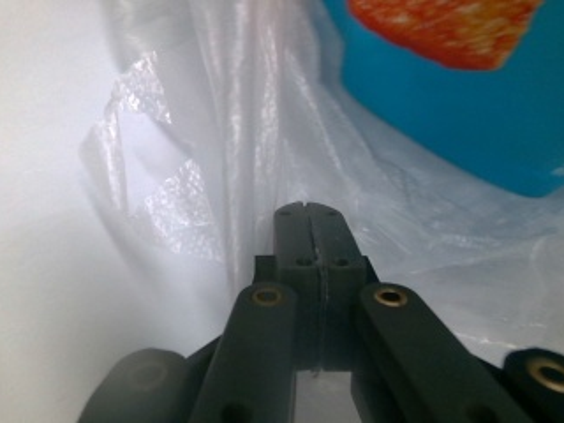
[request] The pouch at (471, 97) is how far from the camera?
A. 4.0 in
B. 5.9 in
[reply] A
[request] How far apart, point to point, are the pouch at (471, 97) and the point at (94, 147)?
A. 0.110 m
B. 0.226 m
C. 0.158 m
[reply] A
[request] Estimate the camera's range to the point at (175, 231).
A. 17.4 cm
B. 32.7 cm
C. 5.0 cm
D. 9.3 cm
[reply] D
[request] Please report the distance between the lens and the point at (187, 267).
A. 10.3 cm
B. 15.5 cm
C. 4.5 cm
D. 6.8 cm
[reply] A
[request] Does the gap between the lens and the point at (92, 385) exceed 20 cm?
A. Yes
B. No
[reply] B
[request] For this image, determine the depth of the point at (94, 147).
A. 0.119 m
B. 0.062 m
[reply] A
